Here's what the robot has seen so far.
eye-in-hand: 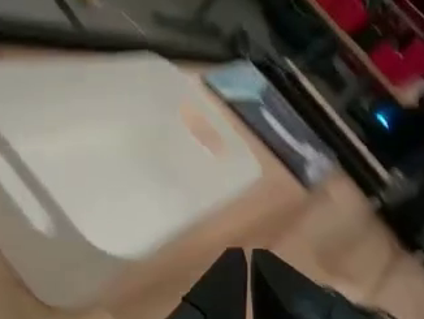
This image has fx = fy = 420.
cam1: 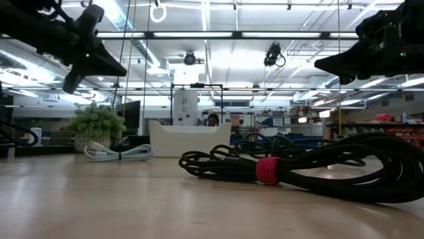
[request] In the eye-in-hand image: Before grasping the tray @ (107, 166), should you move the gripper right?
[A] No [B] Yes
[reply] A
